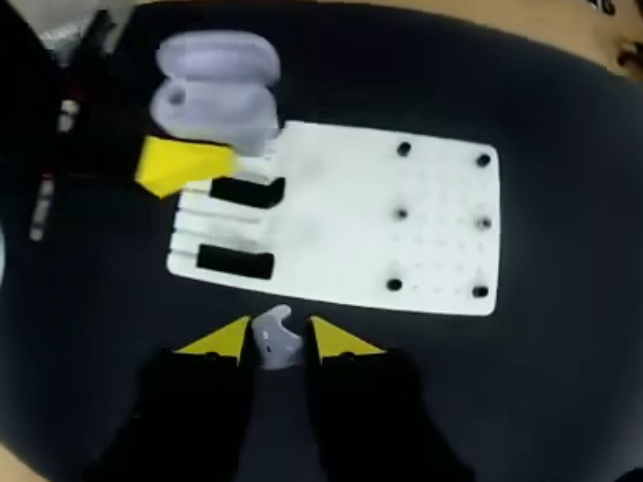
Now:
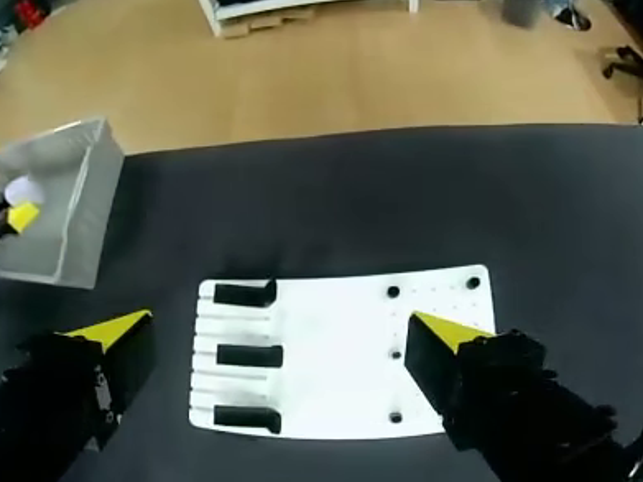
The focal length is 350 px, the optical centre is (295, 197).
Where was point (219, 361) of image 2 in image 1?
[212, 194]
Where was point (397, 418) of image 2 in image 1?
[395, 286]
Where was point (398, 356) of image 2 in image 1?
[404, 216]
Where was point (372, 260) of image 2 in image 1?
[385, 119]
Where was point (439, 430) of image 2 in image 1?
[439, 310]
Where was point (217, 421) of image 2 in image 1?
[201, 264]
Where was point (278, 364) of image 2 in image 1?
[278, 200]
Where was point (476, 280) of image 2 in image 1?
[486, 158]
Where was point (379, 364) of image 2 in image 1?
[382, 221]
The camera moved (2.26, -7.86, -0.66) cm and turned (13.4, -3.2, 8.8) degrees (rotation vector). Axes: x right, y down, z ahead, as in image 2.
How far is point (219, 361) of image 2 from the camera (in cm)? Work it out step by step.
Match in image 1: (212, 194)
Lens distortion: too large to triangulate
Depth ≈ 29.3 cm
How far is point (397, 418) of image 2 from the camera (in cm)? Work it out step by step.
Match in image 1: (395, 286)
Lens distortion: too large to triangulate
Depth ≈ 25.7 cm
